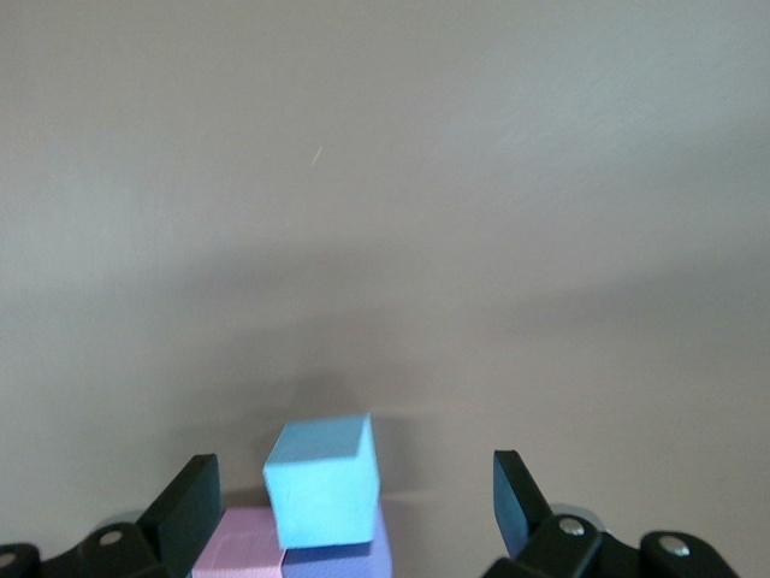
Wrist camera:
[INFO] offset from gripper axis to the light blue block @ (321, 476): 3cm left and 7cm down
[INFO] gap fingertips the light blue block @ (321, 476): 13cm
